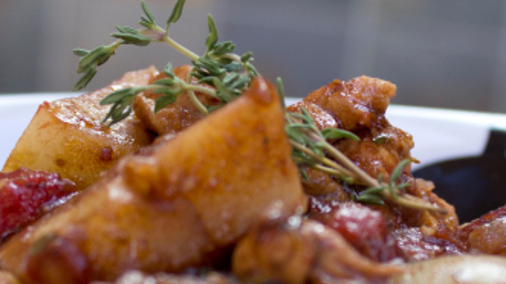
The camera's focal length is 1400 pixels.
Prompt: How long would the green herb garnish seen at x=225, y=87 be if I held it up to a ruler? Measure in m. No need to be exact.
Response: 0.08 m.

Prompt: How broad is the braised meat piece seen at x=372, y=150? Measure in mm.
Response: 24 mm.

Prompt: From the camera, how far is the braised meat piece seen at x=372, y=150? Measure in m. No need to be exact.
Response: 0.30 m.

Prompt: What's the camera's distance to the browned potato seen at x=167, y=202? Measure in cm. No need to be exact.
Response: 24 cm.

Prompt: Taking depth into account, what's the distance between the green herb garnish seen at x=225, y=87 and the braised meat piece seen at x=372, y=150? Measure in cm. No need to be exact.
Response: 4 cm.

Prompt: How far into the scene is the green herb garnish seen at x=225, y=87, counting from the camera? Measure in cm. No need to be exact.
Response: 27 cm.

